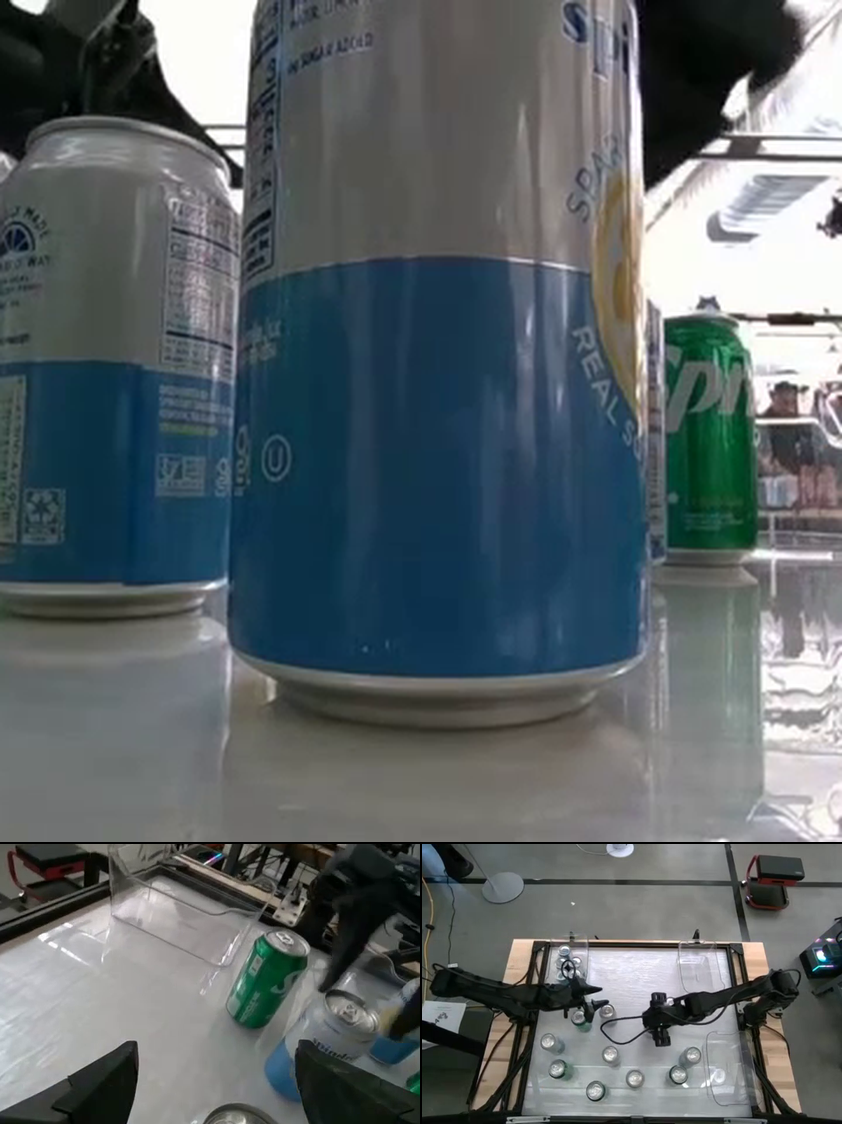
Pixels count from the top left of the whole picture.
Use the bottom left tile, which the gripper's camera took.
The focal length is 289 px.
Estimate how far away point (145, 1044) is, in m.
0.333
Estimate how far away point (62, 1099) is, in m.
0.064
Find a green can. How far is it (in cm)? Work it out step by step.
Location: (266, 978)
Endpoints: (235, 1020), (294, 933)
Size in pixels = √((294 − 235)² + (1020 − 933)²) = 105 px
Real size ≈ 13.0 cm
Depth = focal length × real size ÷ size in pixels = 289 × 13.0 ÷ 105 = 35.8 cm
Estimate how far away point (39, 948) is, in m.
0.403
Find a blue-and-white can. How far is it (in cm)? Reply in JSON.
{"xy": [330, 1041], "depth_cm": 25.3}
